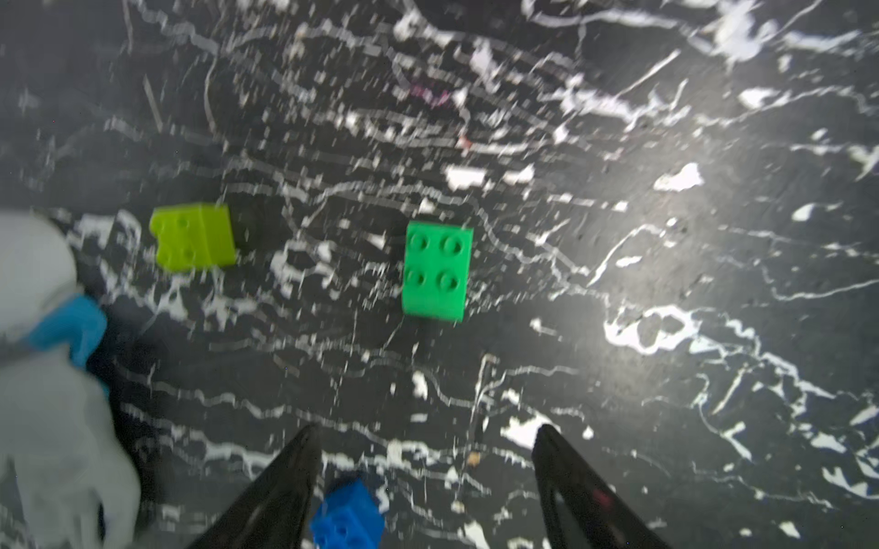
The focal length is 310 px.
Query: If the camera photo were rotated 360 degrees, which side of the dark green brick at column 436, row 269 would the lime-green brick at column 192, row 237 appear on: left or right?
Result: Left.
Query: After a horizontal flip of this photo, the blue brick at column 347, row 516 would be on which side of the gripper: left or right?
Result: Right.
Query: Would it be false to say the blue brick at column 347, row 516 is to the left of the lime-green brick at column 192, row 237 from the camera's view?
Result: Yes.
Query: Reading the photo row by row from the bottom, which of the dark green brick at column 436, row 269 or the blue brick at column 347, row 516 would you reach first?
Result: The blue brick.
